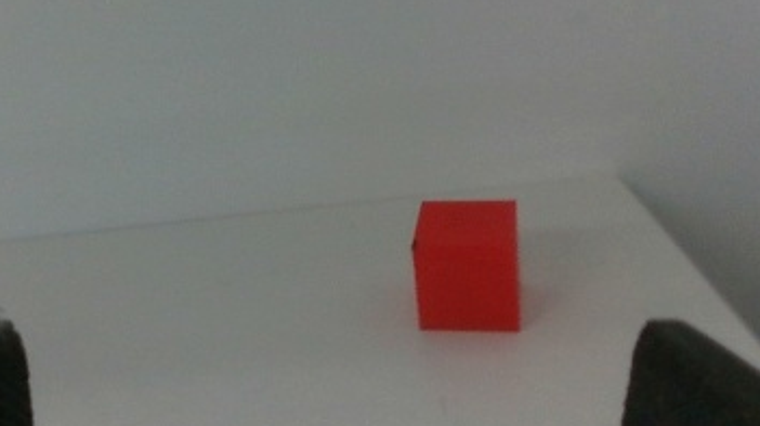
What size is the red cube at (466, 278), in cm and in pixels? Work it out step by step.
Physical size ~ 6.7 cm
Edge pixels: (466, 200), (466, 331)
Apparent size = 331 - 200 = 131 px
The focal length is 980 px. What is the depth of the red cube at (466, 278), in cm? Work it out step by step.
Depth = focal length * physical size / apparent size = 980 * 6.7 / 131 = 50.1 cm
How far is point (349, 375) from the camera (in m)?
0.472
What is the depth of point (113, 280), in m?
0.574
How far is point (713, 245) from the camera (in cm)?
68.4
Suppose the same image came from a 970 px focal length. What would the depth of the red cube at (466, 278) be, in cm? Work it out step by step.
Depth = focal length * physical size / apparent size = 970 * 6.7 / 131 = 49.6 cm
